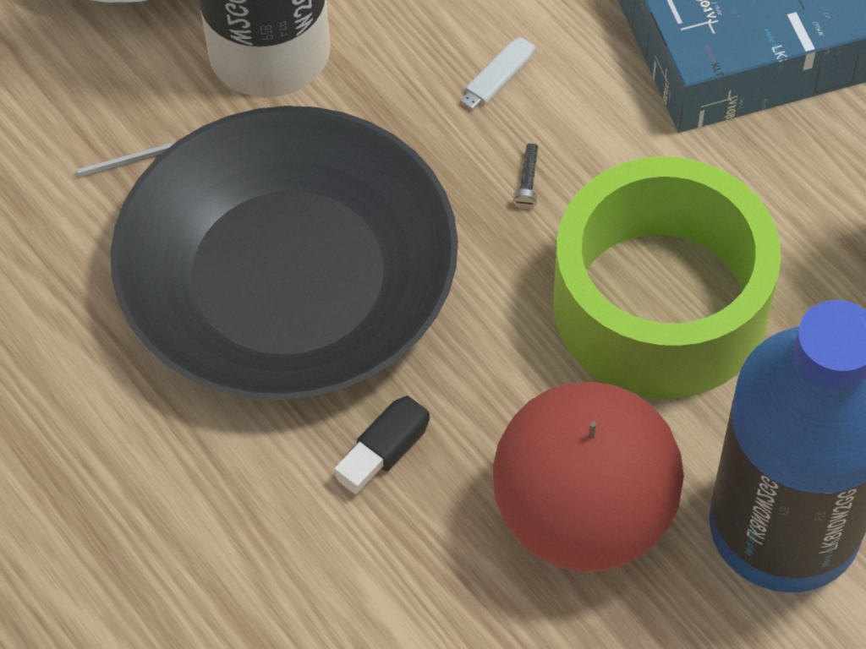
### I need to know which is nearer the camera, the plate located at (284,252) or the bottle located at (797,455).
The bottle.

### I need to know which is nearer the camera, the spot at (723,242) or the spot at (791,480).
The spot at (791,480).

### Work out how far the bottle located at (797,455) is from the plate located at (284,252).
Approximately 28.8 cm.

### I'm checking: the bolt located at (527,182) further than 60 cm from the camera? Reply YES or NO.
YES

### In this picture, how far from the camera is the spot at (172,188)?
Maybe 100.8 cm.

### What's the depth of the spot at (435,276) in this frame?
Estimated at 97.7 cm.

